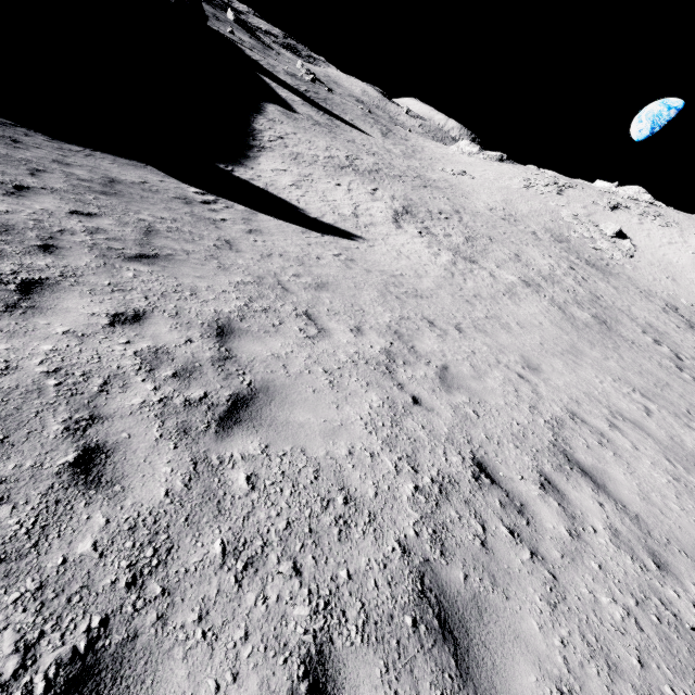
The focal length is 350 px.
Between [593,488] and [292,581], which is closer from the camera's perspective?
[292,581]

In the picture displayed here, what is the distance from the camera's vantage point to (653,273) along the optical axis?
114 feet

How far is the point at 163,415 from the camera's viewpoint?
3.09m

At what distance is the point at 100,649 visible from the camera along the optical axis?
1648 mm

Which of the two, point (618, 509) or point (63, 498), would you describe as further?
point (618, 509)

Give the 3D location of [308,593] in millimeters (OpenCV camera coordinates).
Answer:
(-250, 1597, 2256)

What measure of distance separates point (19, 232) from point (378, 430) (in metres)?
5.78

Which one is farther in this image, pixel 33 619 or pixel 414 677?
pixel 414 677

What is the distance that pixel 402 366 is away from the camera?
6441mm

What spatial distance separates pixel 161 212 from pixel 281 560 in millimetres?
9774

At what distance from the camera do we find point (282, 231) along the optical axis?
13297 millimetres

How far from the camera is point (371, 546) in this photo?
2.75m

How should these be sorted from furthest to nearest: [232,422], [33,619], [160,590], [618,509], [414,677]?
[618,509]
[232,422]
[414,677]
[160,590]
[33,619]

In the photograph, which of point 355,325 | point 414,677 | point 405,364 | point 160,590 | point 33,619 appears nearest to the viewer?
point 33,619

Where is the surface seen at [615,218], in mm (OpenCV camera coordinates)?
(33412, -16062, 43375)

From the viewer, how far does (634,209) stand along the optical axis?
4569 centimetres

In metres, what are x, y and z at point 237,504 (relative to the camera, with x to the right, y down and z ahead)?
(-0.83, 1.18, 2.61)

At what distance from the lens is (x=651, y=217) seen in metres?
44.2

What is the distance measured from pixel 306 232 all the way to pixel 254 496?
13296 millimetres

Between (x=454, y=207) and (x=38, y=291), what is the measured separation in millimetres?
32228

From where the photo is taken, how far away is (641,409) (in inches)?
362

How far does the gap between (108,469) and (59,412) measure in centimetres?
70

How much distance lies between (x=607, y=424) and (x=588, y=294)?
1679cm
